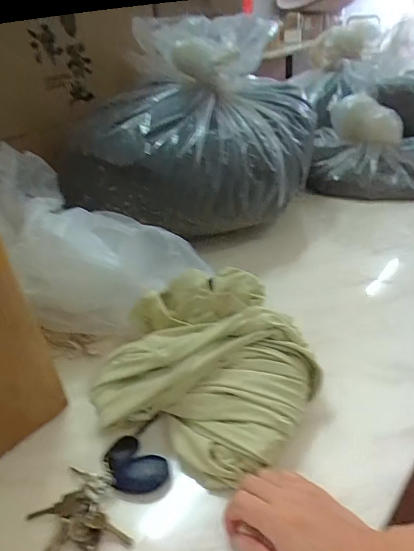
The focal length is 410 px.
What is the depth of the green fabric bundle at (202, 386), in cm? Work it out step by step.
Endpoints: (263, 288), (172, 447)
Real span ≈ 21.0 cm
Apparent span = √((263 - 172)² + (447 - 288)²) = 183 px
Distance from the camera = focal length × real span / apparent span = 410 × 21.0 / 183 = 47.0 cm
